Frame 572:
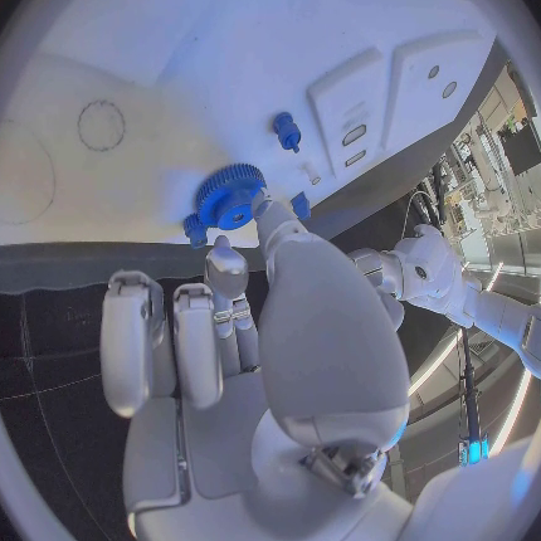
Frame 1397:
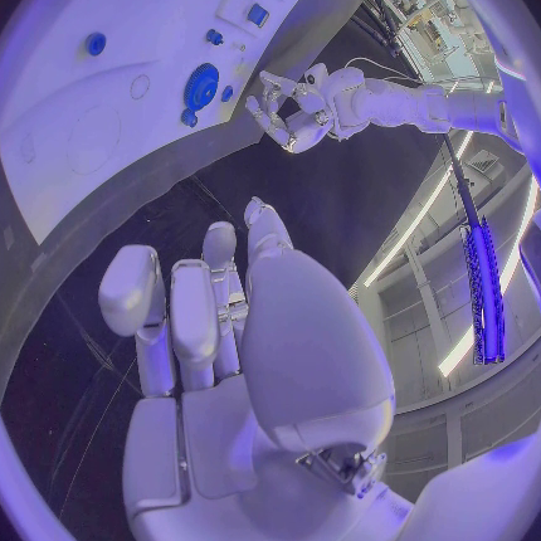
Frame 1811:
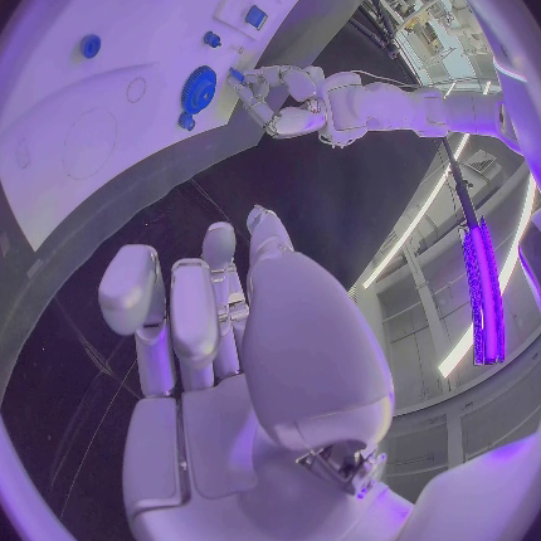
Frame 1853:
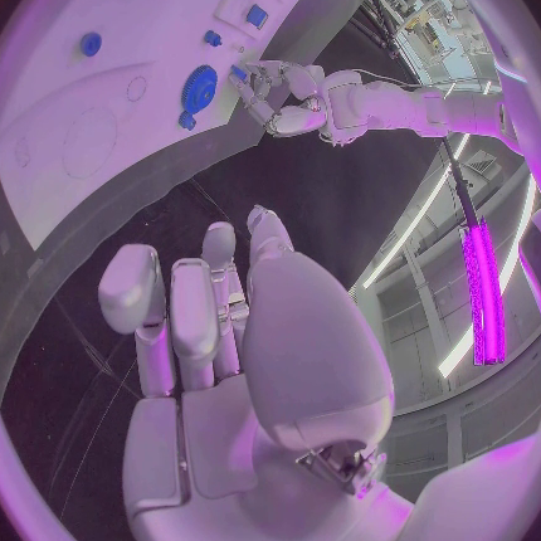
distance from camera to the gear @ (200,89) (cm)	16
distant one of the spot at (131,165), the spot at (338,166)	spot at (338,166)
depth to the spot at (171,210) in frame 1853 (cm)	79
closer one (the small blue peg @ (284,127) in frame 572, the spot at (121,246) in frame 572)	small blue peg @ (284,127) in frame 572
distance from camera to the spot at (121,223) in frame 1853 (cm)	22
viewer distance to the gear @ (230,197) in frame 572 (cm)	12
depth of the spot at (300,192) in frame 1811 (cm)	110
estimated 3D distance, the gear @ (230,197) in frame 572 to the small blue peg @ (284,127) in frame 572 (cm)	6
